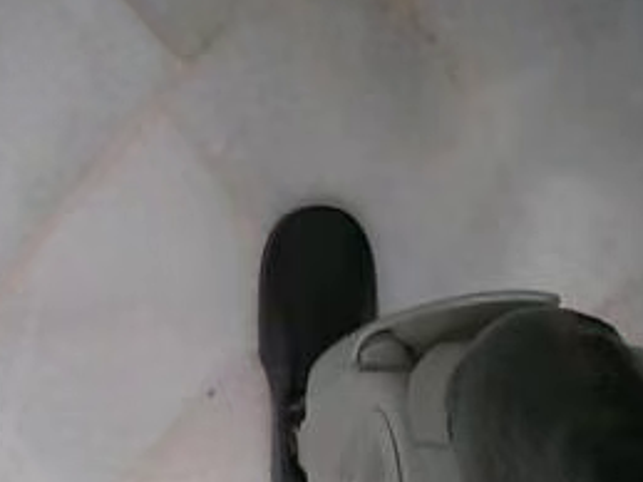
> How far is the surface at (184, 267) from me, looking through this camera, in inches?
approximately 23.6in
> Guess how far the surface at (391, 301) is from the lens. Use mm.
approximately 617mm
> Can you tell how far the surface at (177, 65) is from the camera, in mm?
approximately 593mm
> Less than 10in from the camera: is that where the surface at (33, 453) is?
no
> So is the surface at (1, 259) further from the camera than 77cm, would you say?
no
